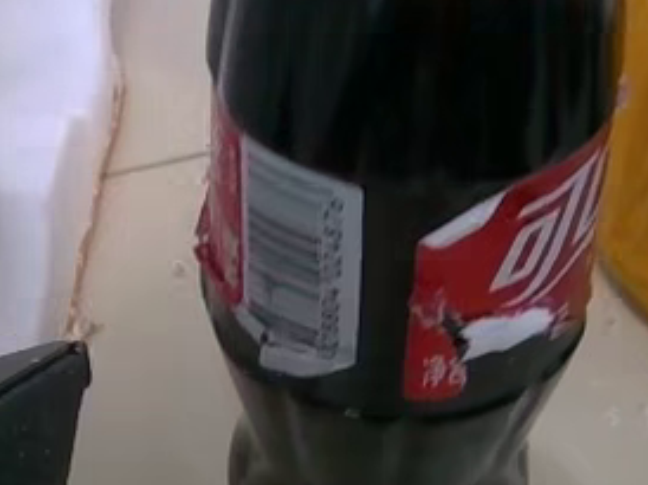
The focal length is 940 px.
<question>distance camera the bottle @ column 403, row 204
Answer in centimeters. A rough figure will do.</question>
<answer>10 centimeters</answer>
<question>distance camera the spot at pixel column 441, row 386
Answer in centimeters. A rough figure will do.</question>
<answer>12 centimeters</answer>
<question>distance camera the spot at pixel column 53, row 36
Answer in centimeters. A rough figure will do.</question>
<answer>24 centimeters</answer>
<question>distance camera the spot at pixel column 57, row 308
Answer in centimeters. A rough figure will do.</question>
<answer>22 centimeters</answer>
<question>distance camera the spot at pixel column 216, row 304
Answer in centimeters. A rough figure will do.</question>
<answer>13 centimeters</answer>
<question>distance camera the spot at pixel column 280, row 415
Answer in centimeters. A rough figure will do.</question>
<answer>13 centimeters</answer>
